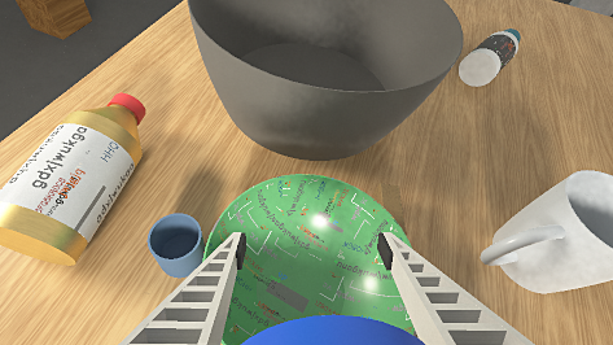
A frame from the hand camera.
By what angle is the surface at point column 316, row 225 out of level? Roughly 42 deg.
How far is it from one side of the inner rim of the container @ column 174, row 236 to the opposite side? Roughly 1.3 inches.
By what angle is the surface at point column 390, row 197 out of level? Roughly 0 deg.
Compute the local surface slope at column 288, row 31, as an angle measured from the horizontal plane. Roughly 71 deg.
